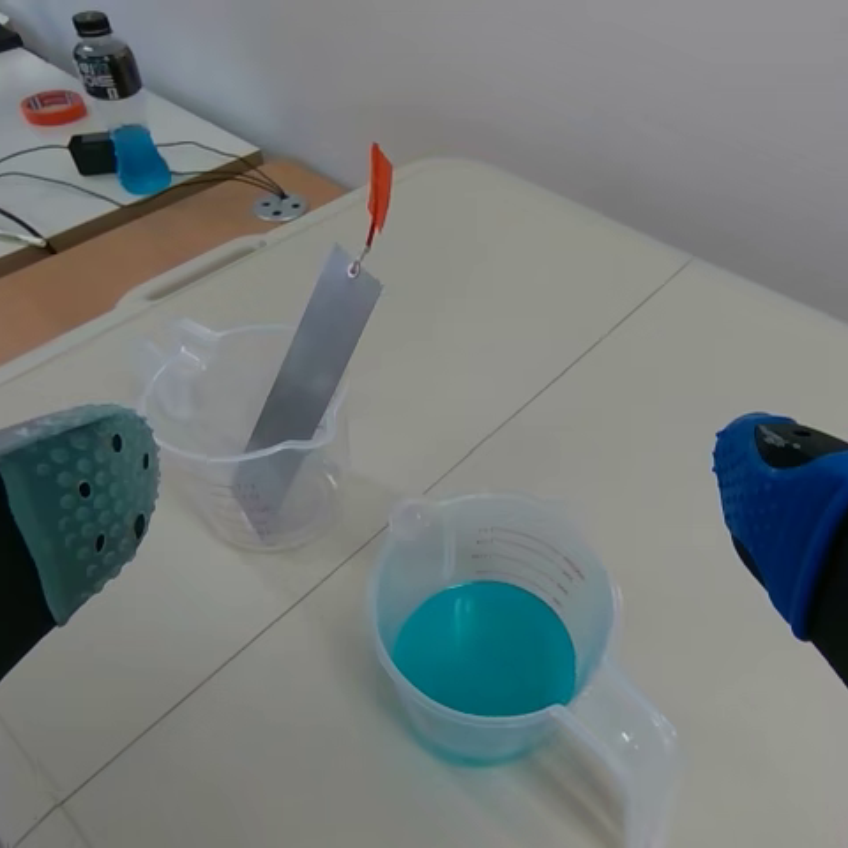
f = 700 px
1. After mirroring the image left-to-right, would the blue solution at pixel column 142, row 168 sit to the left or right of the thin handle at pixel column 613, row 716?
right
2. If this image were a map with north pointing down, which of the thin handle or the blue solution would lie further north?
the thin handle
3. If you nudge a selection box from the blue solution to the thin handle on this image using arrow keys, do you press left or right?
right
